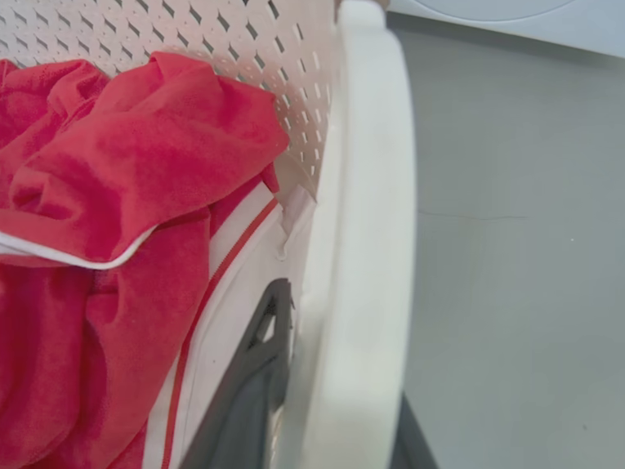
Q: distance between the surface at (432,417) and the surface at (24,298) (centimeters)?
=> Around 17 cm, point to point.
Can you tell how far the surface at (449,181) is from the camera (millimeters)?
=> 209 mm or so.
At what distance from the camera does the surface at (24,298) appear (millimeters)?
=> Somewhere near 132 mm.
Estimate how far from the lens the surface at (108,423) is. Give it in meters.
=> 0.14 m from the camera.
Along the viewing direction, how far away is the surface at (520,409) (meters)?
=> I'd say 0.19 m.
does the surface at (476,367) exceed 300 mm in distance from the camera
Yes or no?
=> No.
